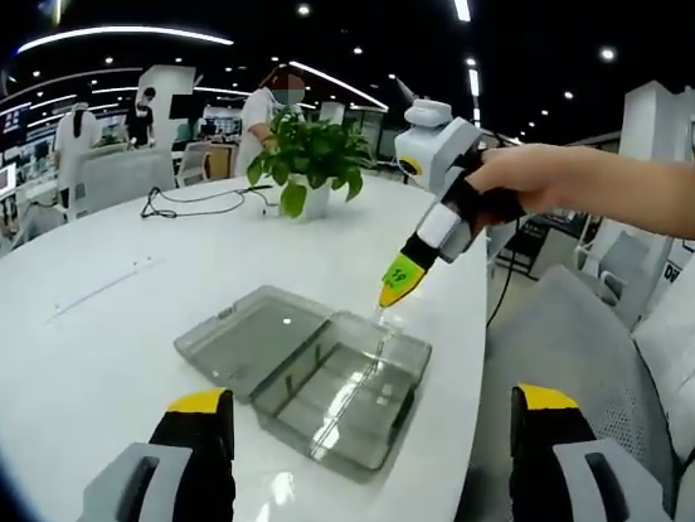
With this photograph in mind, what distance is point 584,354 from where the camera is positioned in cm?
17.6

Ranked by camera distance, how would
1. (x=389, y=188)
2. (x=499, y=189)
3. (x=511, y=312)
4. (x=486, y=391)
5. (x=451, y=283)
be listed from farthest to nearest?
(x=389, y=188) > (x=451, y=283) > (x=511, y=312) > (x=486, y=391) > (x=499, y=189)

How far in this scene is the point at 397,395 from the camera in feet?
0.83

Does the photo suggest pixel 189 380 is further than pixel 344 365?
No

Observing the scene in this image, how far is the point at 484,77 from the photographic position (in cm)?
332.0

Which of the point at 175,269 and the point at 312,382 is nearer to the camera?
the point at 312,382

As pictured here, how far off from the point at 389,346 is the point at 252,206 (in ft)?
2.24

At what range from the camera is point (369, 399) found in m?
0.25

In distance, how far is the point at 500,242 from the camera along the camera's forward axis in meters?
1.24

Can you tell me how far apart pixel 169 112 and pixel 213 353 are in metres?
3.94

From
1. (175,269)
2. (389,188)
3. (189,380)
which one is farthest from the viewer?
(389,188)

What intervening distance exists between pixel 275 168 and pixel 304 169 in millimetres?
79

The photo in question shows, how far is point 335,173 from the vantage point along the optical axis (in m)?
0.68

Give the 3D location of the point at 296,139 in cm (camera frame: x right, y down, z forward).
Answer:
(-13.9, -32.2, 64.6)

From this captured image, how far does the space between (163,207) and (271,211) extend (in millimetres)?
386

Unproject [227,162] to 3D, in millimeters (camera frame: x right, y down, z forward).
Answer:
(-2150, -1758, 4144)

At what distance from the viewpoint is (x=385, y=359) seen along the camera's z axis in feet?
0.97

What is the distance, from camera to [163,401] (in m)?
0.19

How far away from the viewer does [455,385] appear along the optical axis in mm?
273

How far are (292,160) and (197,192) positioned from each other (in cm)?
53.7

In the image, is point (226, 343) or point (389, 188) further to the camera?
point (389, 188)

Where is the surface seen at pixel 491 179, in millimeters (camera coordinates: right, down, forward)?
(115, -68, 185)

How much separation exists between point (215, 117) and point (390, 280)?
222.82 inches
